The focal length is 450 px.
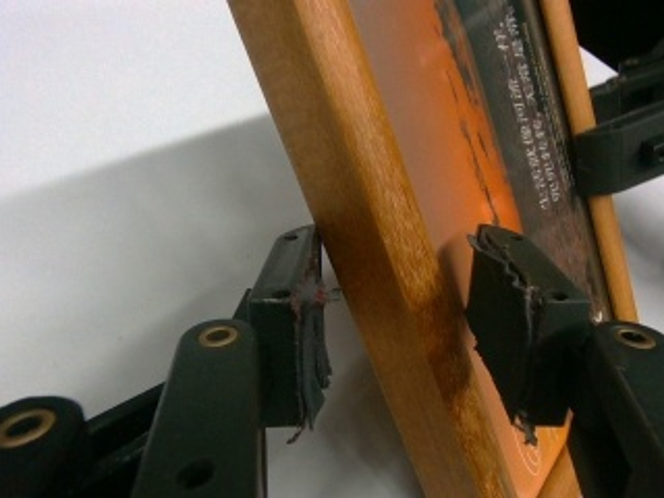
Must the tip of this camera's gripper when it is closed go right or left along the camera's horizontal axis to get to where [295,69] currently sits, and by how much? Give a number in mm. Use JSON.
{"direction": "left", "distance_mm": 22}

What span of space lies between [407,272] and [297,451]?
0.251 ft

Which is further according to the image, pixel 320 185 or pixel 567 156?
pixel 567 156

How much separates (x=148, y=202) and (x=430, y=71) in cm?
11.1

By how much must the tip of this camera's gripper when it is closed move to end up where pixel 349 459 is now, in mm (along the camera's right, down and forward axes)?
(-11, 56, 23)

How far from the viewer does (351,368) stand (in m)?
0.153

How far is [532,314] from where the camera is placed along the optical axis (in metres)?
0.071

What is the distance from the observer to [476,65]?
0.383 ft

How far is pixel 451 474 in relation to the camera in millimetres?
96

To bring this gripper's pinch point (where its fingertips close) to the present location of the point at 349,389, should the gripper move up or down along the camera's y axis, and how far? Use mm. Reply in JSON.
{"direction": "down", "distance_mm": 39}

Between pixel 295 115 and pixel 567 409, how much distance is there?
0.071m

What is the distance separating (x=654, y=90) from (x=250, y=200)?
0.572 feet

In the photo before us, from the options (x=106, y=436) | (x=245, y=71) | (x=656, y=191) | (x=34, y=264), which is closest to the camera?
(x=106, y=436)

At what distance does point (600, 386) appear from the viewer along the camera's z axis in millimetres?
61

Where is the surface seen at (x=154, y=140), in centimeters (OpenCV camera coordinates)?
(-7.0, -4.3, 18.2)

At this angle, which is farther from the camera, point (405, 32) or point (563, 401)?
point (405, 32)

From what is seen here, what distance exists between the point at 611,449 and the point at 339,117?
68 millimetres

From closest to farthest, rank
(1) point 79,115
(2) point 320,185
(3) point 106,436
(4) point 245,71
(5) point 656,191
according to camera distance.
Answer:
1. (3) point 106,436
2. (2) point 320,185
3. (1) point 79,115
4. (4) point 245,71
5. (5) point 656,191

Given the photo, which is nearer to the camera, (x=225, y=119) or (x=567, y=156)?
(x=567, y=156)

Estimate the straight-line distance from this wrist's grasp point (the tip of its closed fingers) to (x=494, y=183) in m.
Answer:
0.040

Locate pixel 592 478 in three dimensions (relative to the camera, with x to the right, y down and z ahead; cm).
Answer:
(4.0, 3.5, 6.6)

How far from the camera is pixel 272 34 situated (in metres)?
0.080

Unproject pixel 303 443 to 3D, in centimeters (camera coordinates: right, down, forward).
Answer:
(-0.8, 5.8, 13.5)

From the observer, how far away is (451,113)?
107mm

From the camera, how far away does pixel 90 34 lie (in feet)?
0.672

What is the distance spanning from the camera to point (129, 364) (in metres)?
0.131

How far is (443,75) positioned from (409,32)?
0.013 m
